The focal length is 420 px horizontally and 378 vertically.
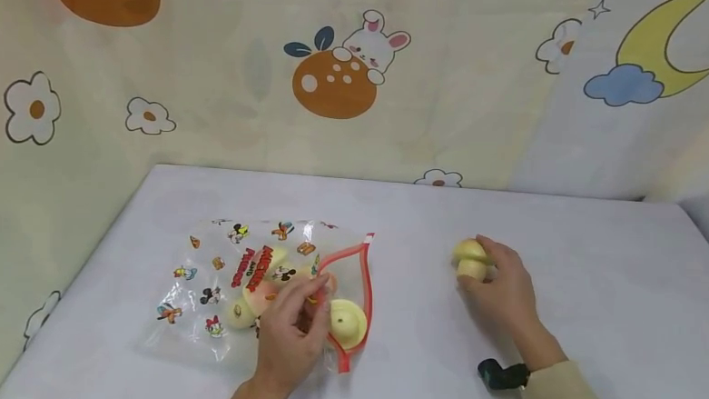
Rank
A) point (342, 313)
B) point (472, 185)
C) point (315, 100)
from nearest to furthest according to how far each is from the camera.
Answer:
point (342, 313) < point (315, 100) < point (472, 185)

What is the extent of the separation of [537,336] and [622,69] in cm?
43.1

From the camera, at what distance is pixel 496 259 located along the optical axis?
1.941 ft

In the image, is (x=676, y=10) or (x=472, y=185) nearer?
(x=676, y=10)

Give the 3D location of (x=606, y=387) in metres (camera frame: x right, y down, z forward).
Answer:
(0.306, 0.251, 0.542)

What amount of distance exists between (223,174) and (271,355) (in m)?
0.424

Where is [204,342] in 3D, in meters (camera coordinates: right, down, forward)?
(-0.188, 0.199, 0.549)

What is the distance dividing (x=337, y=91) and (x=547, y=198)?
46.8cm

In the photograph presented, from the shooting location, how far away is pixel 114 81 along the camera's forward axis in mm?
614

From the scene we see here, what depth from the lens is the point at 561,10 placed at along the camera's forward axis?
543mm

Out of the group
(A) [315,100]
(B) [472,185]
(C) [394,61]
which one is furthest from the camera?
(B) [472,185]

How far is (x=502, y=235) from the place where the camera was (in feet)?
2.360

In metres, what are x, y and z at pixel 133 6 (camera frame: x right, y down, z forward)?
(-0.296, -0.286, 0.542)

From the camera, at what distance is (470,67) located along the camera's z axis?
0.608m

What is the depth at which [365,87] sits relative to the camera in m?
0.641

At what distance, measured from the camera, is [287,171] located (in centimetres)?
80.2

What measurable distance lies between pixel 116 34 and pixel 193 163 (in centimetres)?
29.8

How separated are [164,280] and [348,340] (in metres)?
0.277

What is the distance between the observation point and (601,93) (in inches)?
25.11

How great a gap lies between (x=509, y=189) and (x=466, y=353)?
1.236 feet

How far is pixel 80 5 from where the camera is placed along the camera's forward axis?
1.730 feet

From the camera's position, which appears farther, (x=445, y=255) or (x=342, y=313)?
(x=445, y=255)

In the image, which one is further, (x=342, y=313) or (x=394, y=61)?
(x=394, y=61)
